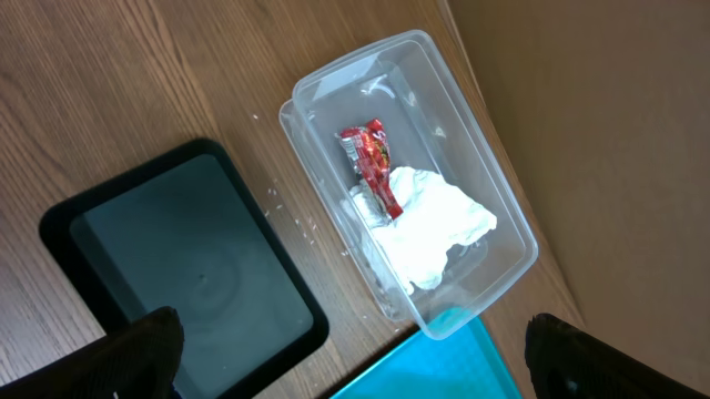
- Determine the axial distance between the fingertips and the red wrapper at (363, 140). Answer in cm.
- About 38.1 centimeters
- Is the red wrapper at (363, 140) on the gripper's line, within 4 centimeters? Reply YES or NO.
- NO
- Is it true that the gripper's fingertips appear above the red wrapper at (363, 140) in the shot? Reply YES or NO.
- NO
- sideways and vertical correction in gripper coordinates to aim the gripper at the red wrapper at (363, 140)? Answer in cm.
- Right by 0.8 centimeters, then down by 6.2 centimeters
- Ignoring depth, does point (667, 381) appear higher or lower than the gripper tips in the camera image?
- Lower
